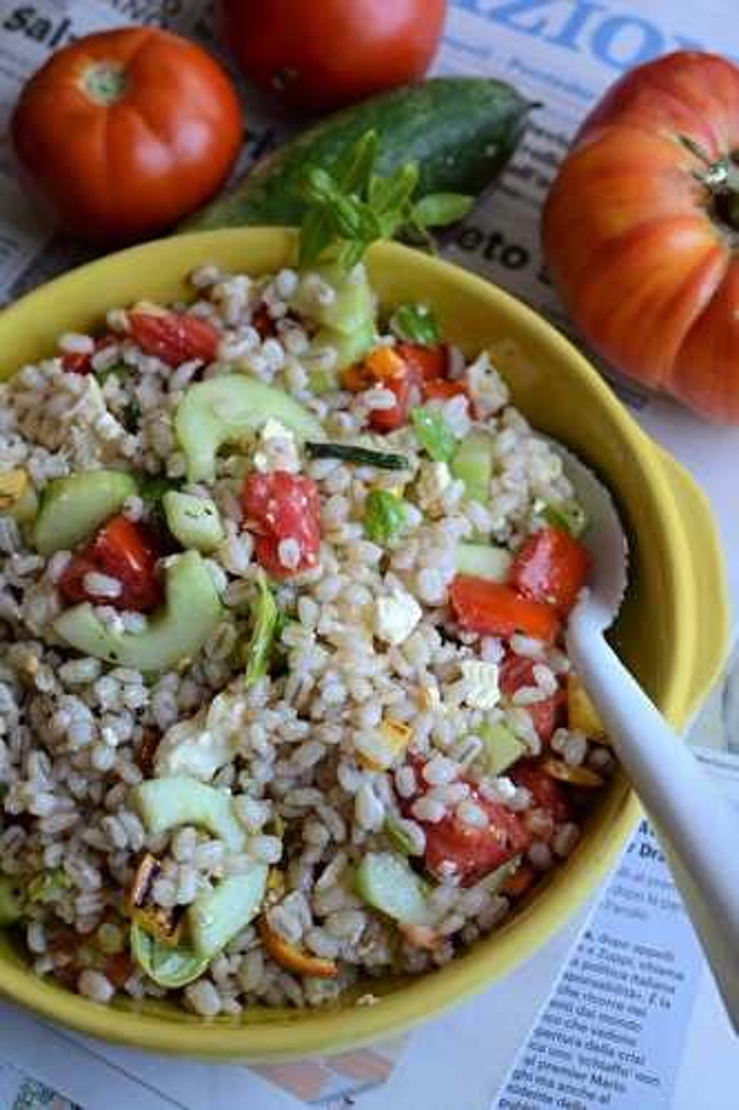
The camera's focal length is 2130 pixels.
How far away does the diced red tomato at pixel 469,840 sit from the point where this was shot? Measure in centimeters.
51.9 centimeters

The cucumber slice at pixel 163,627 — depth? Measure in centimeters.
52.7 centimeters

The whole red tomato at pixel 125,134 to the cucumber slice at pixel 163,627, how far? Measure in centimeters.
18.4 centimeters

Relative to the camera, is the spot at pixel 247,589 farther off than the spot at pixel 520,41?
No

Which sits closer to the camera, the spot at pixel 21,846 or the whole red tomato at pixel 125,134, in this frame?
The spot at pixel 21,846

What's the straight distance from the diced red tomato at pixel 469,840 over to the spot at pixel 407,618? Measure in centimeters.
5.7 centimeters

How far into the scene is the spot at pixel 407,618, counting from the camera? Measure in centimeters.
53.2 centimeters

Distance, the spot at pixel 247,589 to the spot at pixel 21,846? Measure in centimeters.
8.5 centimeters

